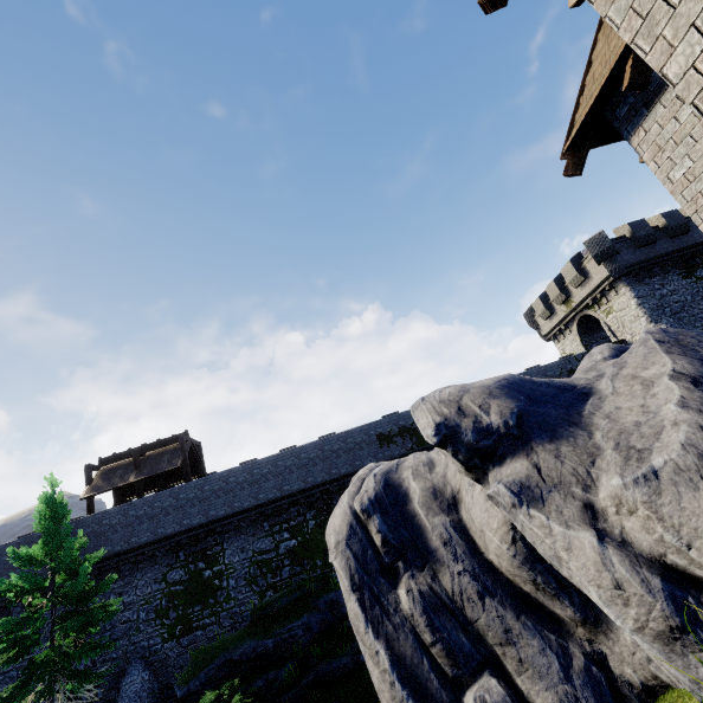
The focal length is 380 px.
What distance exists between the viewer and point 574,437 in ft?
10.0

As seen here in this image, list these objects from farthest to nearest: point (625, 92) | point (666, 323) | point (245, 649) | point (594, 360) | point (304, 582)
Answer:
point (666, 323) → point (304, 582) → point (245, 649) → point (625, 92) → point (594, 360)

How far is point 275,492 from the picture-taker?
73.7 feet

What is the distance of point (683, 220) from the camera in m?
25.3

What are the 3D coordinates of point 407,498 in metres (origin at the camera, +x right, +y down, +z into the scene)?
(0.69, 1.81, 4.60)

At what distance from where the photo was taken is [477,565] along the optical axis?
3.61m

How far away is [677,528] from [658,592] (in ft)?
1.19

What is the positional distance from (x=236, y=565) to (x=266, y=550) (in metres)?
1.85

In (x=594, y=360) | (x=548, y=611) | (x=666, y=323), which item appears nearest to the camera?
(x=548, y=611)

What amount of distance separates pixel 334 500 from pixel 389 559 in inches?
773

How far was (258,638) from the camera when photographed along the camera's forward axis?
15348 millimetres

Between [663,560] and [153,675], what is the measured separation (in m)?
26.3

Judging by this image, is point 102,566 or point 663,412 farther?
point 102,566

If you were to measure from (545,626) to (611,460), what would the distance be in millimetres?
1632

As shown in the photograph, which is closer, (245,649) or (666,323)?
(245,649)

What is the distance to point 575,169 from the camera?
22.8ft

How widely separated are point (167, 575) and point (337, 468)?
1126 cm

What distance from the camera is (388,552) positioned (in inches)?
165

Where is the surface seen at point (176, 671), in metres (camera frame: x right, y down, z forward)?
(-9.14, 16.81, 19.56)

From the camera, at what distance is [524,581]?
3.26 meters

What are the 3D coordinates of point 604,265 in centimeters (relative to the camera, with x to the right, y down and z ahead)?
(1683, -566, 2521)

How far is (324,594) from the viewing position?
56.4 ft

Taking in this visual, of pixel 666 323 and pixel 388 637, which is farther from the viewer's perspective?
pixel 666 323
